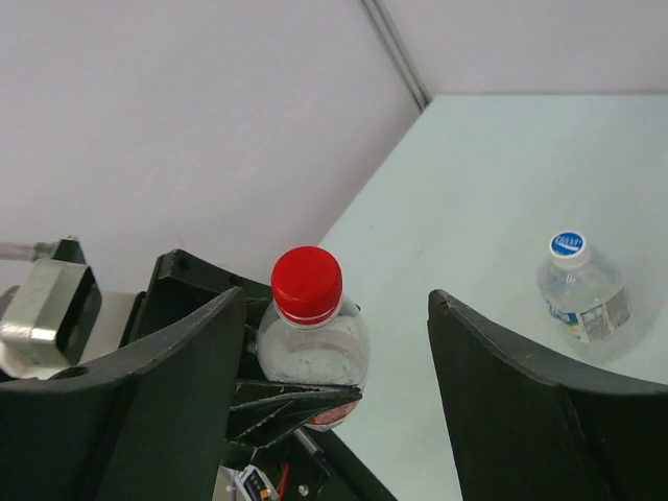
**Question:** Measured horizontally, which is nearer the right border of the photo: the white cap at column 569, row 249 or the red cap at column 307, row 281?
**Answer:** the white cap

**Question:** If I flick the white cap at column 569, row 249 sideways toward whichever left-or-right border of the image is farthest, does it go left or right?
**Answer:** left

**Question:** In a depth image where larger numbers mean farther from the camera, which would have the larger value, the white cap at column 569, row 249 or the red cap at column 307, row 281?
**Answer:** the white cap

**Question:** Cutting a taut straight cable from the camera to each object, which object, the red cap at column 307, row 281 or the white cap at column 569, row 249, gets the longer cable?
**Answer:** the white cap

